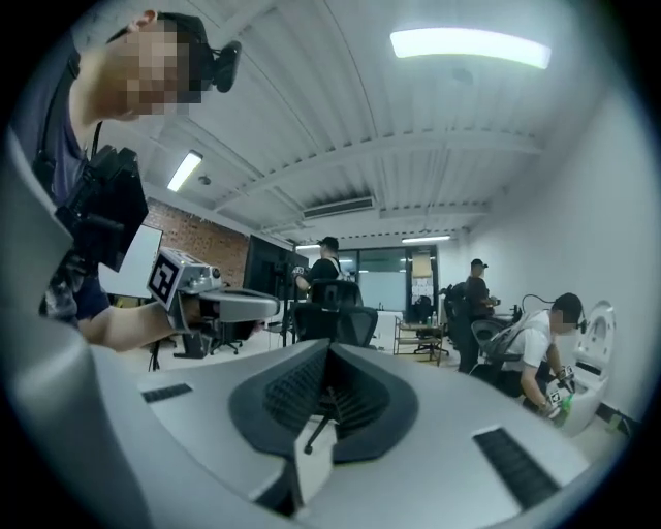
| distance from camera to pixel (245, 301) (feet) | 0.6 |
| pixel (434, 189) depth (feet) | 7.7 |
| pixel (315, 205) distance from viewpoint (feet) | 10.8 |
| pixel (423, 333) depth (from camera) (feet) | 7.7 |
| pixel (434, 351) camera depth (feet) | 7.2 |
| distance from camera to pixel (363, 165) (feet) | 6.8 |
| pixel (293, 178) camera distance (feet) | 7.0 |
